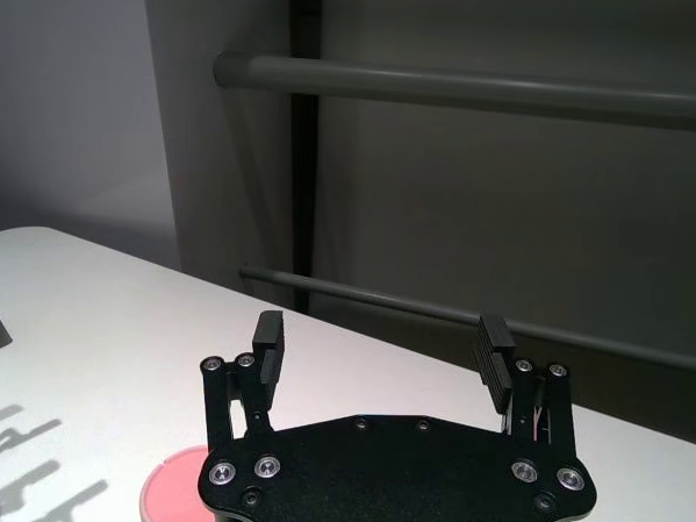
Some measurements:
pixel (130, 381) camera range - 0.399m.
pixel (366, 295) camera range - 0.782m.
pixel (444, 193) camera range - 0.859m.
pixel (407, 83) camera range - 0.600m.
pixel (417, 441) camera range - 0.111m.
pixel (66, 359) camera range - 0.422m.
